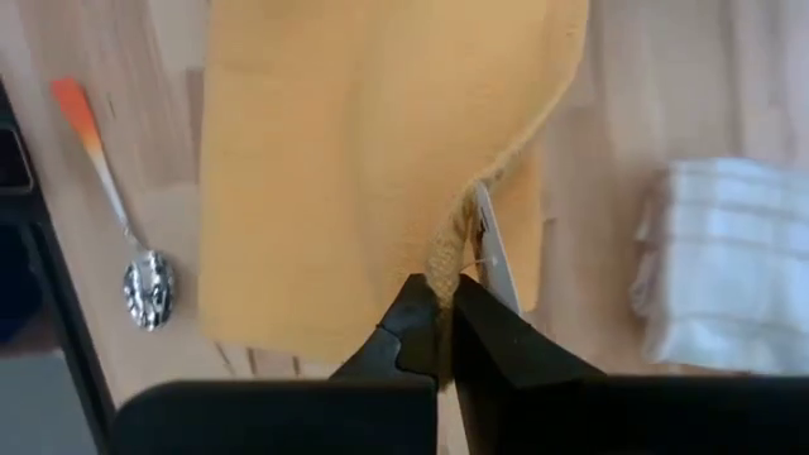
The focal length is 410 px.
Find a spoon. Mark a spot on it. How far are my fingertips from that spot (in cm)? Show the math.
Where the fingertips would meet: at (441, 297), depth: about 10.9 cm
Spoon: at (149, 273), depth: about 27.8 cm
Ahead = object depth - fingertip depth = 27.8 - 10.9 = 16.9 cm
Right of the fingertips: about -18.4 cm
Down from the fingertips: about 1.3 cm
Straight-line distance = sqrt(ahead^2 + right^2 + down^2) = sqrt(16.9^2 + (-18.4)^2 + 1.3^2) = 25.0 cm
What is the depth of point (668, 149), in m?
0.339
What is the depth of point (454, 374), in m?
0.091
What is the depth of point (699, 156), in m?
0.344
